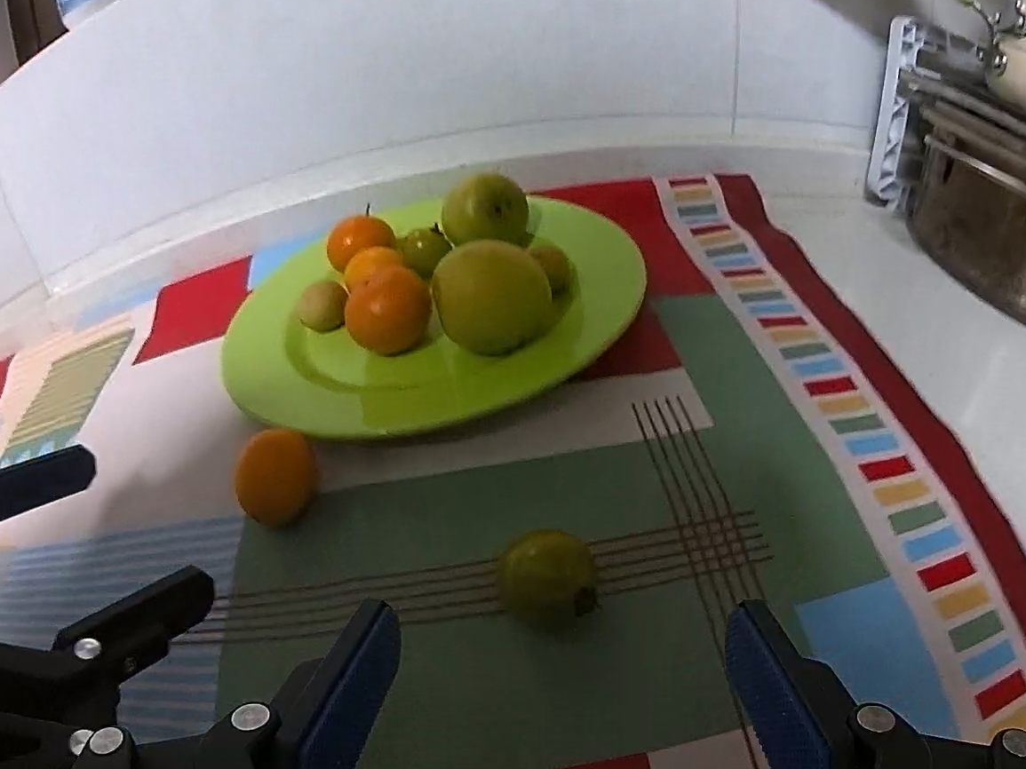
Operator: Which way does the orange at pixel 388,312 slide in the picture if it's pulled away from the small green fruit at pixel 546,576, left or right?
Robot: Left
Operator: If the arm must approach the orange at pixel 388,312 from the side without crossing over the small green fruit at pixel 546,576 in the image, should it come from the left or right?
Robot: Left
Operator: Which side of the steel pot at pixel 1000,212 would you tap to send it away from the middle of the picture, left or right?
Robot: Left
